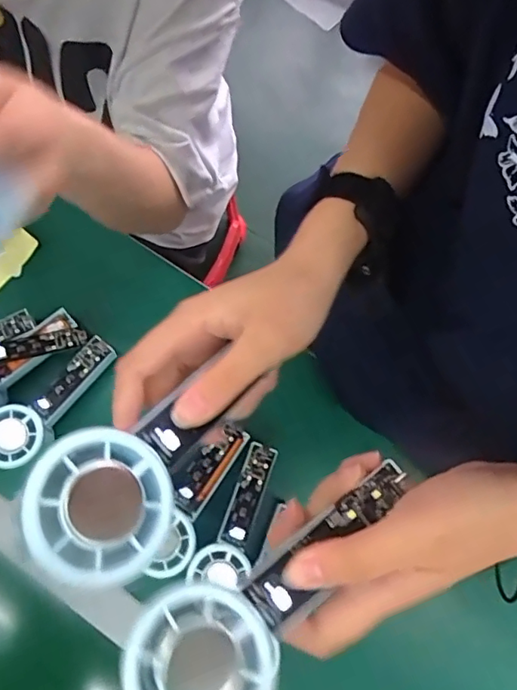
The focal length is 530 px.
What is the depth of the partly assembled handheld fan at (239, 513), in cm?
48.6
